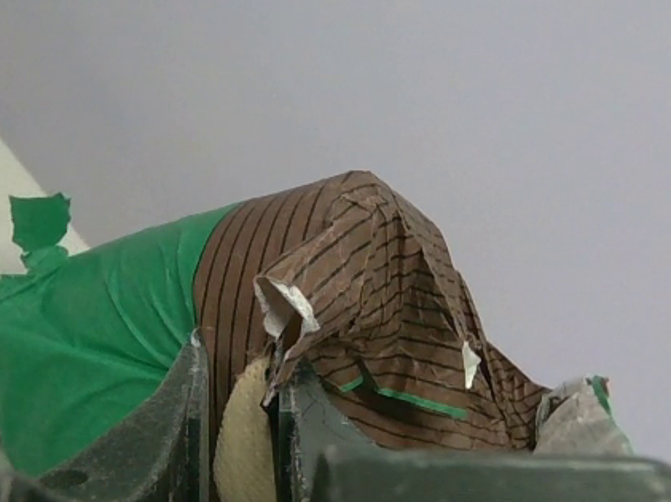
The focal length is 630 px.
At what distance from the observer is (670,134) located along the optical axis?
385 millimetres

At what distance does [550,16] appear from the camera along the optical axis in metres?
0.36

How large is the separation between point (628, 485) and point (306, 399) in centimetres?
7.7

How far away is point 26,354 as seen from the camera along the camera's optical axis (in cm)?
16.6

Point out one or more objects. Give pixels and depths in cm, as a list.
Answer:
- green-wrapped paper towel roll (96, 340): 16.1 cm

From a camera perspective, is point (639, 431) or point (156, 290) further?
point (639, 431)

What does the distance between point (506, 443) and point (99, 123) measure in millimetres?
344

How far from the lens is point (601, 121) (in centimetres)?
38.4

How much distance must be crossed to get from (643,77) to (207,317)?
0.33 metres

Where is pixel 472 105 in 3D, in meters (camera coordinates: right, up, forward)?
(0.080, 0.086, 0.385)

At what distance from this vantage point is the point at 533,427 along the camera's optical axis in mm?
168

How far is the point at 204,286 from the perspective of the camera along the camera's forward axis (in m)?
0.15

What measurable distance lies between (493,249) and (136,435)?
360mm

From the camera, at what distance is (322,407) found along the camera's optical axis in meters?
0.10

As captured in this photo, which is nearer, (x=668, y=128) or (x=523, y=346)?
(x=668, y=128)

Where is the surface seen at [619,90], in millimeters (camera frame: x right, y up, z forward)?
(161, 91, 376)

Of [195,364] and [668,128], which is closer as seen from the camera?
[195,364]

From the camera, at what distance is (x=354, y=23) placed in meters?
0.37
